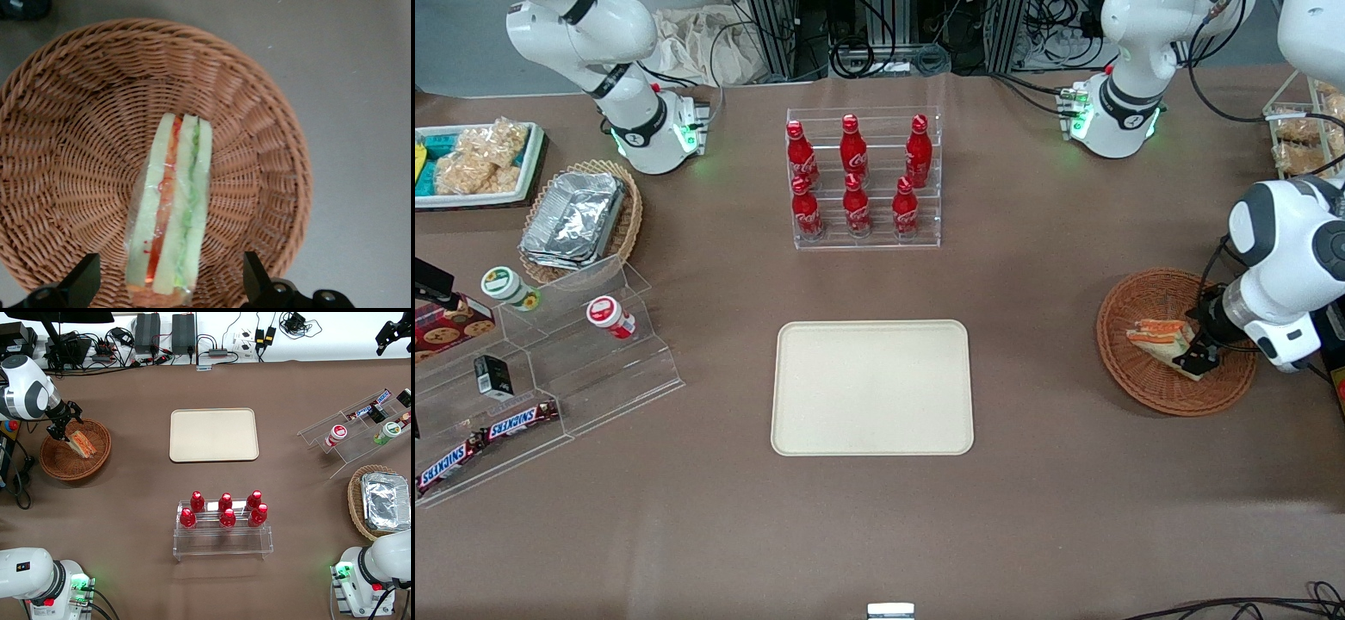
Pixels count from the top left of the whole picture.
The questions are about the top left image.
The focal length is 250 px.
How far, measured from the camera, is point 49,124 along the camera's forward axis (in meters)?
0.236

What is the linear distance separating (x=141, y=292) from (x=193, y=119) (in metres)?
0.160

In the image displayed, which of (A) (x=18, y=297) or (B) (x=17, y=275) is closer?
(B) (x=17, y=275)

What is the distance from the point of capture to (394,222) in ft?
0.948

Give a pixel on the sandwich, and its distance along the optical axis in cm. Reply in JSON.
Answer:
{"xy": [170, 214], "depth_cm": 21.1}

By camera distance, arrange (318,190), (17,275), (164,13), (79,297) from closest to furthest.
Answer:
(79,297) < (17,275) < (164,13) < (318,190)

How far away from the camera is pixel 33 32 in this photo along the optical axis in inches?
9.81

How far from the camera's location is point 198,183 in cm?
22.7

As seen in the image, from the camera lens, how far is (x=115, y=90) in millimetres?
247

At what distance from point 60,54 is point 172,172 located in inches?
5.18

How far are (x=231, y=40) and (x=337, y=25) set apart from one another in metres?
0.111

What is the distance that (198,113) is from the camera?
256mm

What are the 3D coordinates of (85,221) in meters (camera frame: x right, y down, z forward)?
(-0.127, 0.066, 0.257)

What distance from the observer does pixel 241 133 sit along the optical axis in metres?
0.257

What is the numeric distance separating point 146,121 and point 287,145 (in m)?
0.142

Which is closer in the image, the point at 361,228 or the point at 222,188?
the point at 222,188

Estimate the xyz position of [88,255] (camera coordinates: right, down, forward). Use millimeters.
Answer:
(-64, 53, 133)

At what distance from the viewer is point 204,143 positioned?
24.0cm

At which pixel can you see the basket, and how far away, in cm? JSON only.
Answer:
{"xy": [269, 161], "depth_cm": 25.0}
